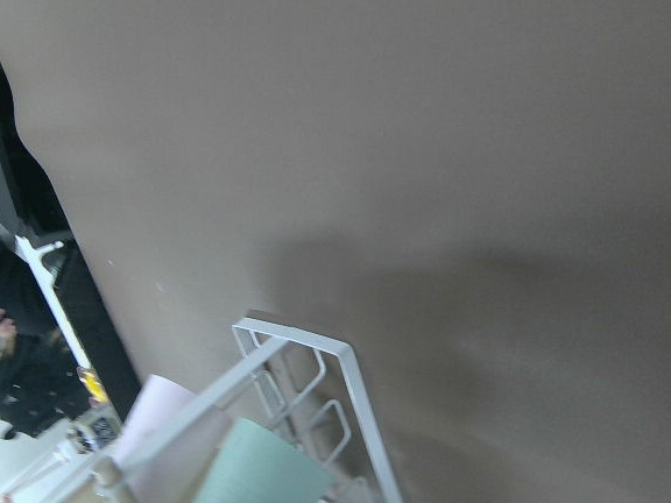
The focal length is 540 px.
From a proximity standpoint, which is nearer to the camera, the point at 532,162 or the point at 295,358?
the point at 532,162

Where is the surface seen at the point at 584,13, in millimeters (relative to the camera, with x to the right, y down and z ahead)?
(92, -88, 203)

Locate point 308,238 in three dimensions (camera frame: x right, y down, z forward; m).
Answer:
(-0.019, -0.009, 0.384)

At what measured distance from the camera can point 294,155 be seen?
1.139 ft

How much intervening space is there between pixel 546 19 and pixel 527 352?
0.178 metres

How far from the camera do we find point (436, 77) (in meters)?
0.255

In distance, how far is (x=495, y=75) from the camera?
23.7 centimetres

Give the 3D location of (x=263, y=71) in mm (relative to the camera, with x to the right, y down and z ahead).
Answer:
(-43, -107, 324)

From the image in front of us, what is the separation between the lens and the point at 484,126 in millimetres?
253

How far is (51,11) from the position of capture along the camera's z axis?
0.442 meters

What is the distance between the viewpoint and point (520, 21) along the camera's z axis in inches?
8.61

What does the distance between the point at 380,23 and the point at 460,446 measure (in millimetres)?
297

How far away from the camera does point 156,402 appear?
1.462ft

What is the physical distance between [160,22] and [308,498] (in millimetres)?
330

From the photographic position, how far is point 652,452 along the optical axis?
29.0 cm

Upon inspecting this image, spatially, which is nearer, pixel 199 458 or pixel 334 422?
pixel 199 458

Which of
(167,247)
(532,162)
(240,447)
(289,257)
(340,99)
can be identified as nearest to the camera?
(532,162)

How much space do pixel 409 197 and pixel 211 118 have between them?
163 millimetres

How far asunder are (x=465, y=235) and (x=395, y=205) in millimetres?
45

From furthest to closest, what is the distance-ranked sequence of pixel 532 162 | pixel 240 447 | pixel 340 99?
pixel 240 447, pixel 340 99, pixel 532 162

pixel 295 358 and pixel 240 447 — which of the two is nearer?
pixel 240 447

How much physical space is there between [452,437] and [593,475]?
100mm

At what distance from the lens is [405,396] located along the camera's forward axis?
1.341 feet
